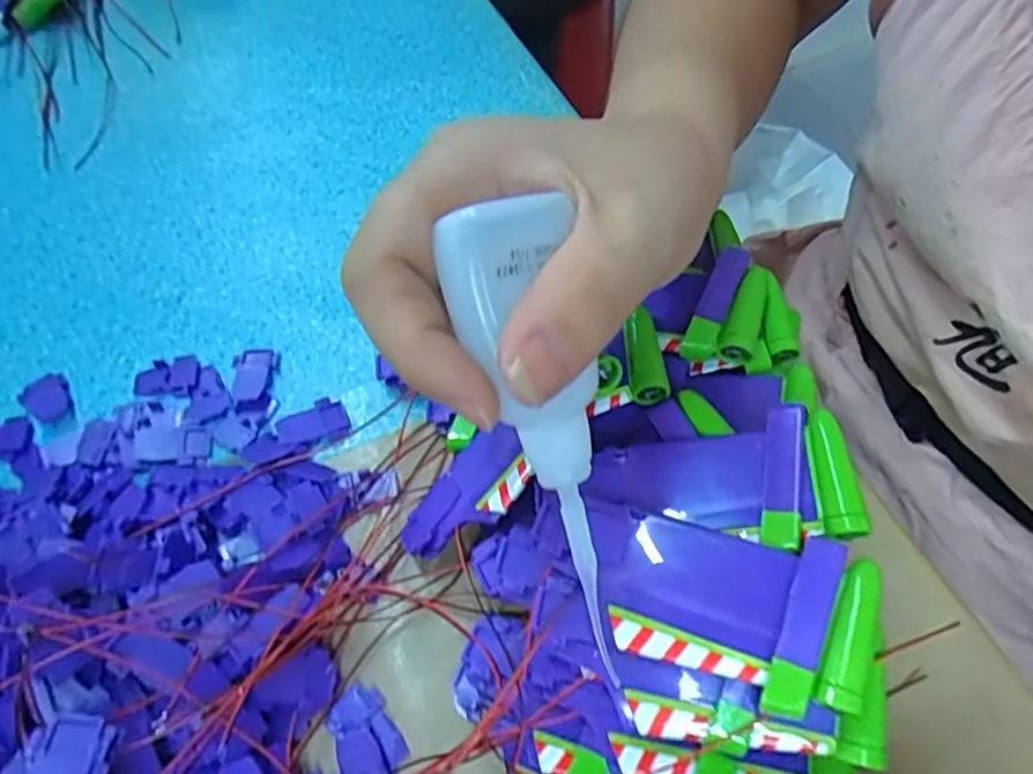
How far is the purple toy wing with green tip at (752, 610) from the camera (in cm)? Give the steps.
Endpoints: (599, 593), (875, 636)
Physical size ≈ 7.4 cm
Size in pixels = sqrt((875 - 599)^2 + (636 - 593)^2) = 279 px
Focal length ≈ 690 px
Distance from the camera = focal length * physical size / size in pixels = 690 * 7.4 / 279 = 18.3 cm
